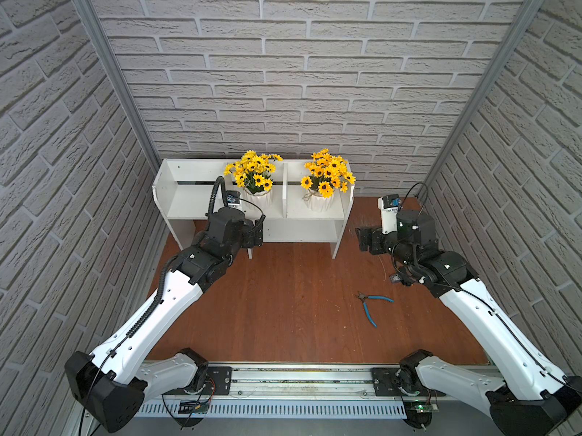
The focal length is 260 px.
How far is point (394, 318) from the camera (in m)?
0.880
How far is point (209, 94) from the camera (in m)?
0.920
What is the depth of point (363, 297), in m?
0.917
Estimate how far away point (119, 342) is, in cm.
40.8
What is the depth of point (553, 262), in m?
0.652
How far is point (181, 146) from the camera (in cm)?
109.7
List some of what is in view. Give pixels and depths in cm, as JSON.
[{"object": "blue handled pliers", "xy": [363, 298], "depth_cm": 91.7}]
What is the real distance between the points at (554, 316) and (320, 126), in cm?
87.9
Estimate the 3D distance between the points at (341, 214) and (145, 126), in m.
0.805
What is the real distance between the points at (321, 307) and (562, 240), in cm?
65.2
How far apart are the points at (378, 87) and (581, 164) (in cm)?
56.5
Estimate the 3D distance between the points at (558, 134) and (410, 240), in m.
0.495
